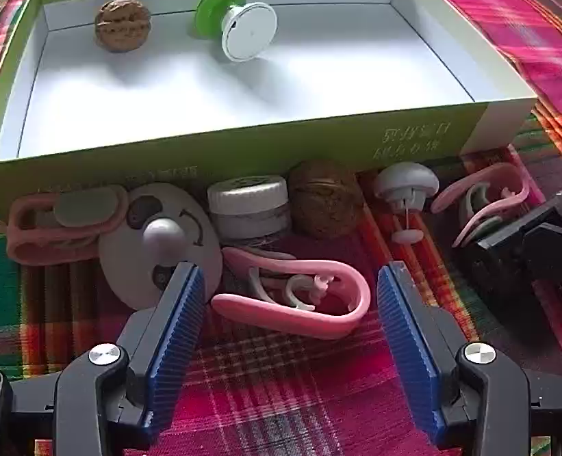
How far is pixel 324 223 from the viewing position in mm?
141

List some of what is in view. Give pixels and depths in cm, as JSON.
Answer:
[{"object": "green-sided open box", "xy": [222, 145], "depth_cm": 13.7}, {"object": "green-and-white suction cup", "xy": [239, 25], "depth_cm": 18.4}, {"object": "white suction hook", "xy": [404, 189], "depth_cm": 15.2}, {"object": "walnut", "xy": [123, 25], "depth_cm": 18.8}, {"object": "white jar", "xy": [250, 206], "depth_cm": 13.5}]

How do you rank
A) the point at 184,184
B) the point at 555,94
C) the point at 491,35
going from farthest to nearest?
the point at 491,35 → the point at 555,94 → the point at 184,184

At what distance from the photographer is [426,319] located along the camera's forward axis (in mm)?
92

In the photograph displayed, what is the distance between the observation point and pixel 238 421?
120mm

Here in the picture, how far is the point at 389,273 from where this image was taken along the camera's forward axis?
11.1 cm

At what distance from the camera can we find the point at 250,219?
5.39 inches

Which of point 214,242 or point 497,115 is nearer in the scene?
point 214,242

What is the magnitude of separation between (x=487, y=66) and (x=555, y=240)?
0.381 feet

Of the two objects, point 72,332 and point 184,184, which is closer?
point 72,332

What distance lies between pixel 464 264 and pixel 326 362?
0.068m

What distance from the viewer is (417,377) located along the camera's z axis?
82mm

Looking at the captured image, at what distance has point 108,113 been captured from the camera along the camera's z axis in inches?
7.04

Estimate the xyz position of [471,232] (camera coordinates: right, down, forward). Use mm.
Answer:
(74, 4, 152)

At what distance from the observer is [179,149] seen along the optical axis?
134 mm

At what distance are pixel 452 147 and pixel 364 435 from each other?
0.424 ft

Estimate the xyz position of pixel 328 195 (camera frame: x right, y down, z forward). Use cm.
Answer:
(1.6, -1.1, 14.1)

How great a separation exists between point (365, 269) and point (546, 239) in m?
0.067
